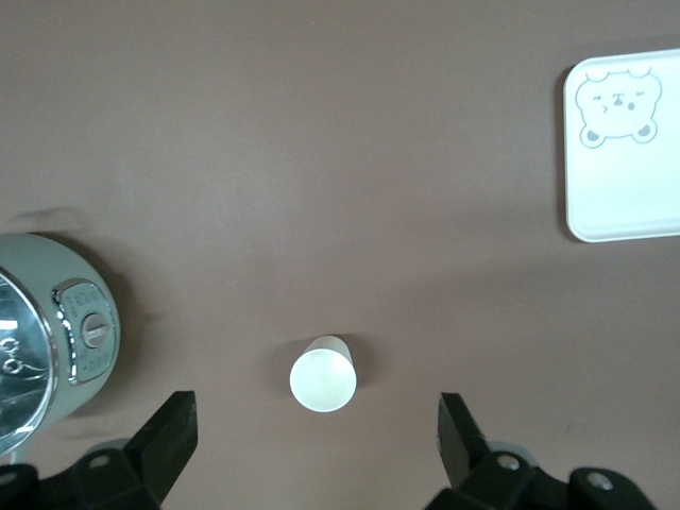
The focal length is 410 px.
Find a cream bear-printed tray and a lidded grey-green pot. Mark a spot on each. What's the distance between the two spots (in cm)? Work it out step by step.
Cream bear-printed tray: pixel (626, 159), depth: about 51.0 cm
Lidded grey-green pot: pixel (53, 330), depth: about 43.3 cm
Difference across the image: about 69.1 cm
Depth difference = 51.0 - 43.3 = 7.7 cm
Straight-line distance = sqrt(difference across the image^2 + depth difference^2) = sqrt(69.1^2 + 7.7^2) = 69.5 cm
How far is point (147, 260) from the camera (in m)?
0.550
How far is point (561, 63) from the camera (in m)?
0.500
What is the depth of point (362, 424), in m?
0.570
